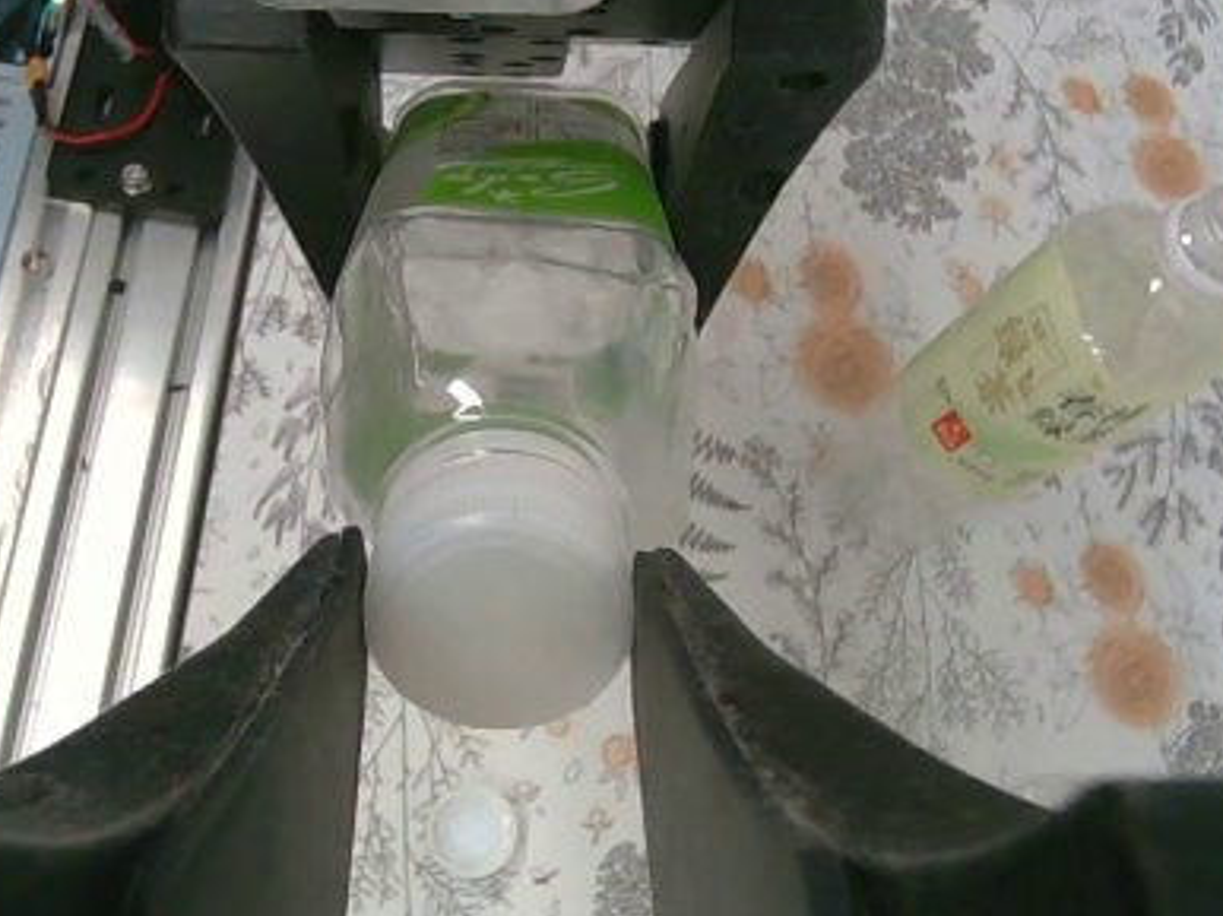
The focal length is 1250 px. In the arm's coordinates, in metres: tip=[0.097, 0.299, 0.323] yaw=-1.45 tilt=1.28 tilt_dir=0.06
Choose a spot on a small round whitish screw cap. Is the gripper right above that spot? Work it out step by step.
Small round whitish screw cap: pixel (480, 828)
Spot straight below the gripper: (501, 573)
Error right in the picture ≈ 0.052 m
Error up in the picture ≈ -0.002 m
Picture right, in the arm's axes = (cos(yaw), sin(yaw)) = (cos(-1.45), sin(-1.45)) = (0.121, -0.993)
Picture up, in the arm's axes = (-sin(yaw), cos(yaw)) = (0.993, 0.121)
Move = error right * picture right + error up * picture up = 0.052 * (0.121, -0.993) + (-0.002) * (0.993, 0.121) = (0.004, -0.052) m
Target = tip + move = (0.097, 0.299) + (0.004, -0.052) = (0.101, 0.247) m
Distance to move = sqrt(0.004^2 + (-0.052)^2) = 0.052 m
Lined up (within 0.02 m)? 0.052 >= 0.02, so no
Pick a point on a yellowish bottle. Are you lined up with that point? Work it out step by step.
Yellowish bottle: pixel (1113, 324)
Spot straight below the gripper: (501, 573)
Error right in the picture ≈ 0.200 m
Error up in the picture ≈ 0.123 m
Picture right, in the arm's axes = (cos(yaw), sin(yaw)) = (cos(-1.45), sin(-1.45)) = (0.121, -0.993)
Picture up, in the arm's axes = (-sin(yaw), cos(yaw)) = (0.993, 0.121)
Move = error right * picture right + error up * picture up = 0.200 * (0.121, -0.993) + 0.123 * (0.993, 0.121) = (0.146, -0.184) m
Target = tip + move = (0.097, 0.299) + (0.146, -0.184) = (0.243, 0.115) m
Distance to move = sqrt(0.146^2 + (-0.184)^2) = 0.235 m
Lined up (within 0.02 m)? 0.235 >= 0.02, so no
